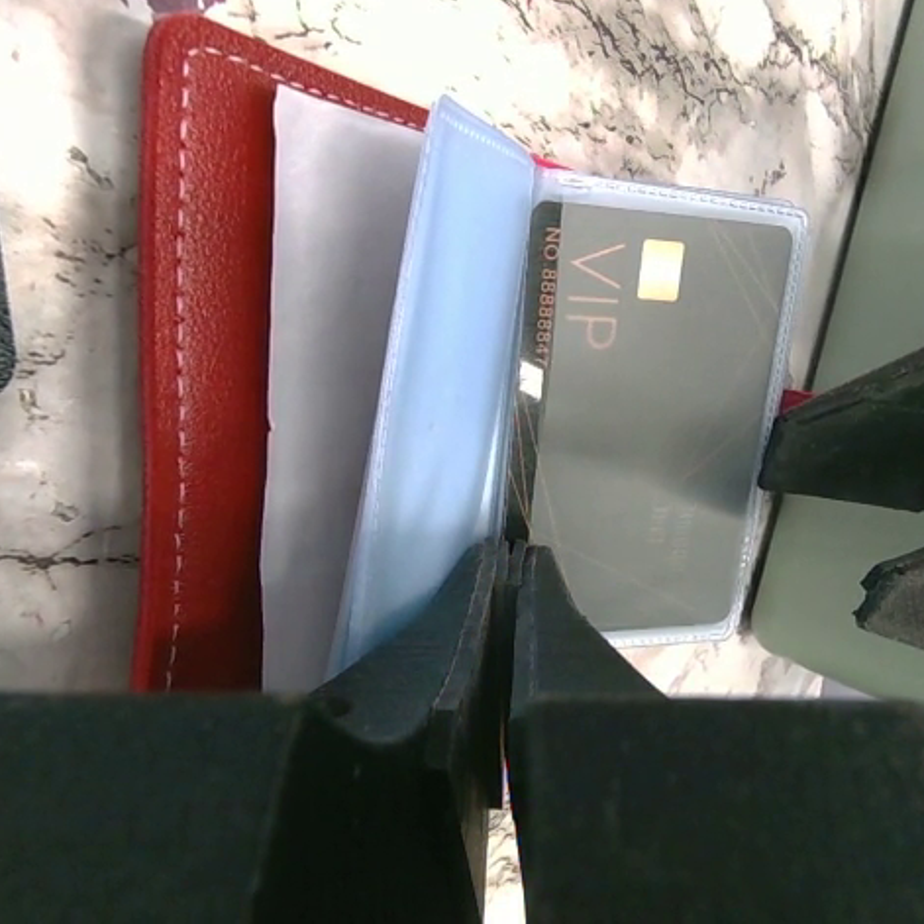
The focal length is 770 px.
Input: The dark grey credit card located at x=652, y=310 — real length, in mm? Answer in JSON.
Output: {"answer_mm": 84}
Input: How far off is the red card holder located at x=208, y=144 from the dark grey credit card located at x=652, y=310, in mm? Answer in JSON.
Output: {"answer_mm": 84}
